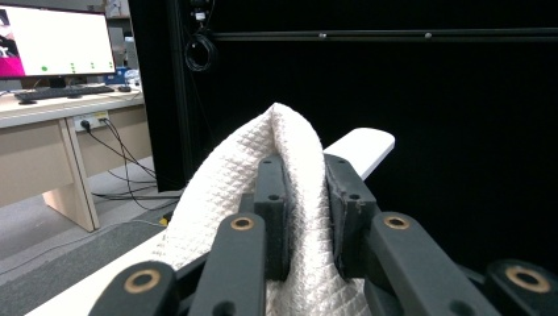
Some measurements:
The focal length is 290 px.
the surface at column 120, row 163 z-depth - 1662 mm
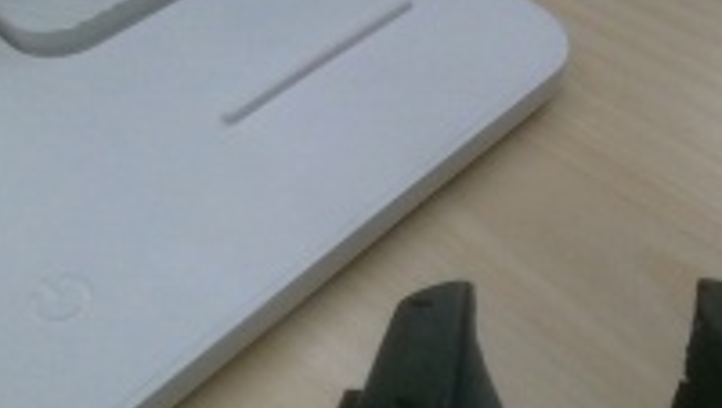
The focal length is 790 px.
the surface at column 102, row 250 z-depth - 156 mm
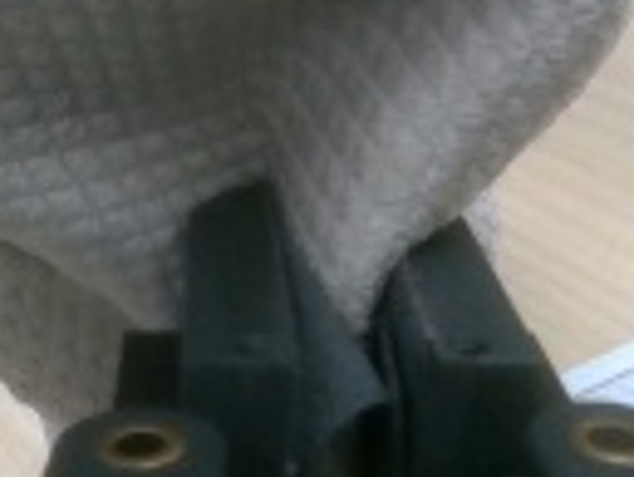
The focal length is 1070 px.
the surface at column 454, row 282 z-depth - 87 mm
